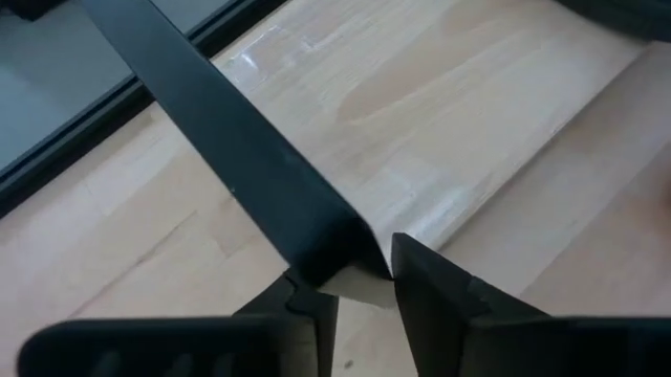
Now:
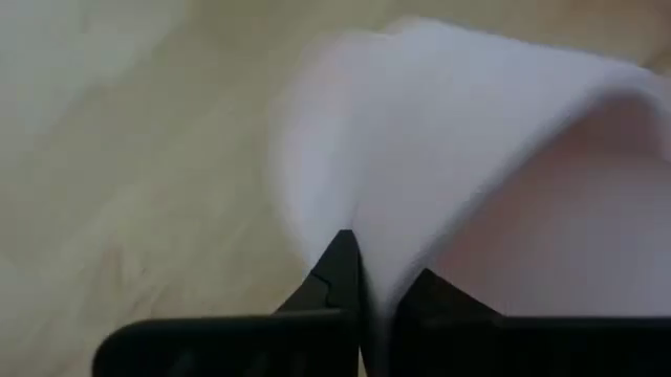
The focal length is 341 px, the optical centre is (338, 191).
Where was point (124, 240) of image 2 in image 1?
out of view
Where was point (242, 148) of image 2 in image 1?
out of view
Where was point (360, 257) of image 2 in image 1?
on the gripper
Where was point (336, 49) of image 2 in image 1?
out of view
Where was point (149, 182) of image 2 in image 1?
out of view
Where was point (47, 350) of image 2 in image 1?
out of view
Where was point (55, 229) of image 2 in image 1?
out of view
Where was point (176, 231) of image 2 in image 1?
out of view
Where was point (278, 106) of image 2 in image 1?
out of view
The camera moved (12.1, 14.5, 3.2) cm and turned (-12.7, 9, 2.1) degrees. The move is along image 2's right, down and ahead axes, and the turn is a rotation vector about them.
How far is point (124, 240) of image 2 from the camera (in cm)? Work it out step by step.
In image 1: out of view, so can't triangulate
Estimated depth ≈ 17.0 cm
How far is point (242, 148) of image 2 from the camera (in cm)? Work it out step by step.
In image 1: out of view, so can't triangulate
Estimated depth ≈ 17.4 cm
